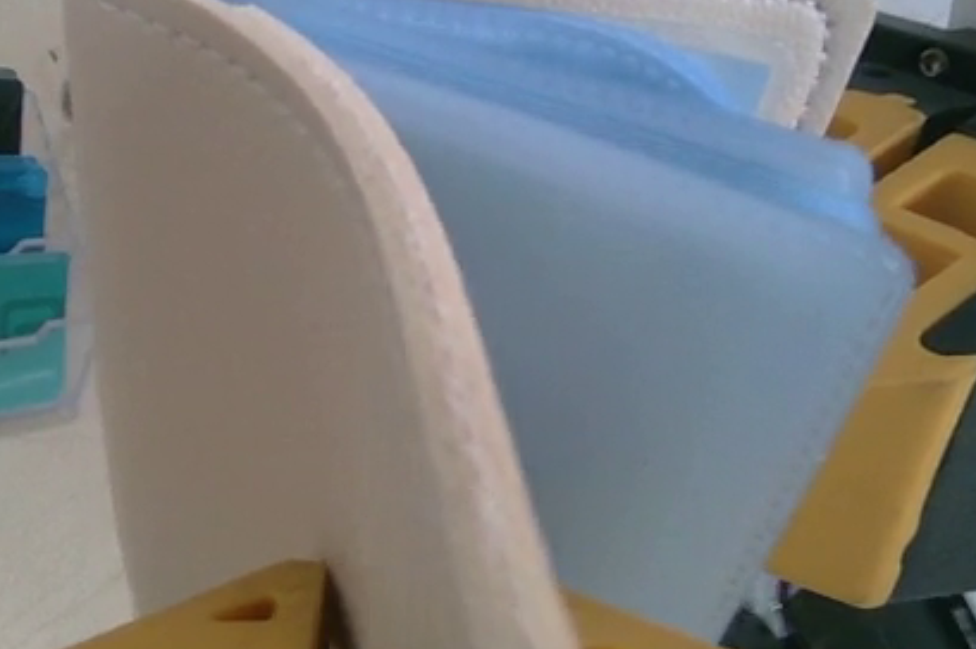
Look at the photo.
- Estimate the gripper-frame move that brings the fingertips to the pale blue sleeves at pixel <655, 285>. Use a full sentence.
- The end effector reaches the pale blue sleeves at pixel <655, 285> with its fingertips after moving 2.9 cm right, 2.8 cm up and 1.3 cm forward.
